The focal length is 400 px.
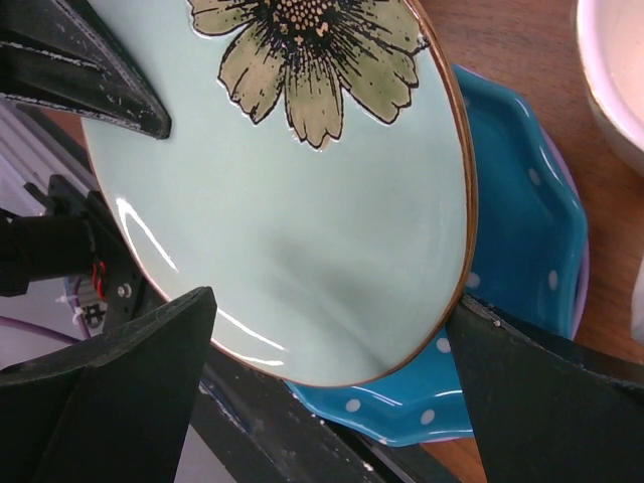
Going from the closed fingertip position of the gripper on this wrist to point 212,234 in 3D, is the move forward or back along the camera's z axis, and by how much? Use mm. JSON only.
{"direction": "forward", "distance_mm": 44}

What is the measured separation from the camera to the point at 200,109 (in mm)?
172

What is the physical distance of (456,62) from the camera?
0.196 m

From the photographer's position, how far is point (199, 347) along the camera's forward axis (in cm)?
13.4

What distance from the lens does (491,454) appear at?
0.106 meters

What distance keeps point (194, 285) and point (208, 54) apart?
0.109m

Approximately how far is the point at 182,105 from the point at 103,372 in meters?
0.133

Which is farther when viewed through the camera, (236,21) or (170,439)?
(236,21)

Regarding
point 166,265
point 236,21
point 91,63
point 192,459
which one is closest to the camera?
point 236,21

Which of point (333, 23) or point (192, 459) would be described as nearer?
point (333, 23)

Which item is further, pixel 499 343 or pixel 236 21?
pixel 236 21

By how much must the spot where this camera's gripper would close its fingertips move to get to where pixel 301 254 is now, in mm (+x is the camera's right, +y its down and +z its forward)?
(-11, -15, 18)

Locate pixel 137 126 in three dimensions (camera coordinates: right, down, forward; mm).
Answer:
(-90, -56, 182)

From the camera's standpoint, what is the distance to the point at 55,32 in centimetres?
16.1

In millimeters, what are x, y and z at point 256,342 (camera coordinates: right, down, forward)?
(-35, 45, 188)

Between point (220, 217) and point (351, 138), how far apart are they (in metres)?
0.082

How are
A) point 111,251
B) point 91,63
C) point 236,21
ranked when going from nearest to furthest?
point 236,21 < point 91,63 < point 111,251

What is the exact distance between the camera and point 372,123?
0.417 ft

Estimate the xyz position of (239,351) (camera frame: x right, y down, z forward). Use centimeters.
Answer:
(-4.4, 5.0, 19.1)

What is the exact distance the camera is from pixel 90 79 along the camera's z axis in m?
0.173

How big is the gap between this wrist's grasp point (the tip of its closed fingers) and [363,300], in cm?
1.5

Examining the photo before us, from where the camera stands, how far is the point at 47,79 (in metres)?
0.174

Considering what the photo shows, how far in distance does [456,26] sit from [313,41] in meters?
0.103

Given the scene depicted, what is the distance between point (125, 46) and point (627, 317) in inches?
9.73

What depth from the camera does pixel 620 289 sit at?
16.8 centimetres

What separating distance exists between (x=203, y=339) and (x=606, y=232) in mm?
170

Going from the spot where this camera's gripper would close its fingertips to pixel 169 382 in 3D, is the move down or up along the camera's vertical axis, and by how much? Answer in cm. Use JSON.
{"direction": "down", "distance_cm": 2.0}
